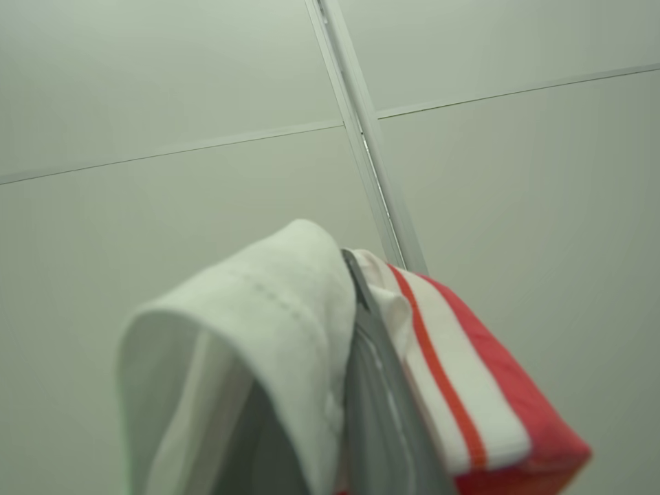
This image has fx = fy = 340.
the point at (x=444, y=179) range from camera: 57cm
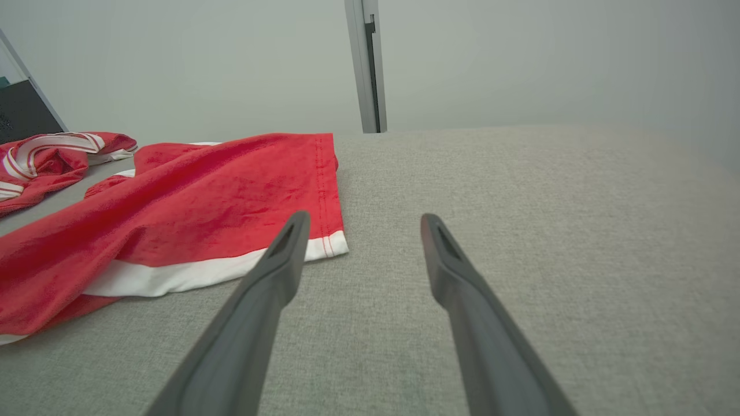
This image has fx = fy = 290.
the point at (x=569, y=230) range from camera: 21cm
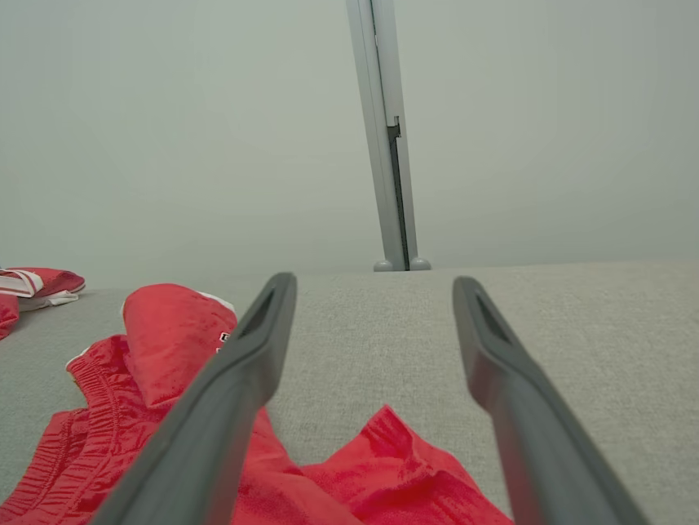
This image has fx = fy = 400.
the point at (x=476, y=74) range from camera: 58cm
